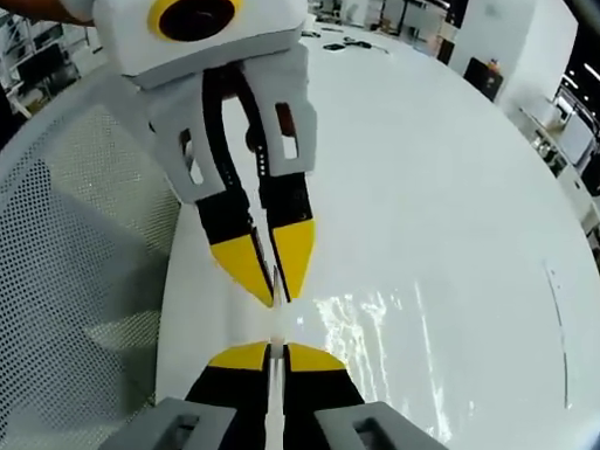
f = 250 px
the depth at the bag located at (367, 316)? Give it in cm. Tell me briefly. Answer: Around 20.0 cm.
From the camera's point of view, which is nearer: the spot at pixel (180, 347) or the spot at pixel (314, 205)? Tell me briefly. Answer: The spot at pixel (180, 347) sits closer.
In terms of distance from the camera, by what margin does the table located at (462, 216) exceed the spot at pixel (367, 374)? Give it in cm. Tell me briefly. Answer: Roughly 12.6 cm farther from the camera.
Judging from the image, how far is the bag located at (367, 316) from the table located at (462, 216)? Give it in cm. Tell me briefly. Answer: About 21.6 cm apart.
How far away from the viewer does the spot at pixel (202, 268) sit? Give it in cm. Tell me briefly. Answer: I'd estimate 20.0 cm.
What's the camera's distance to the spot at pixel (482, 180)? Give it in cm. Tell me briefly. Answer: 36.6 cm.
Could you work out the distance between the spot at pixel (367, 374) and the spot at pixel (202, 268)? Give it in cm. Tell me briefly. Answer: About 16.7 cm.
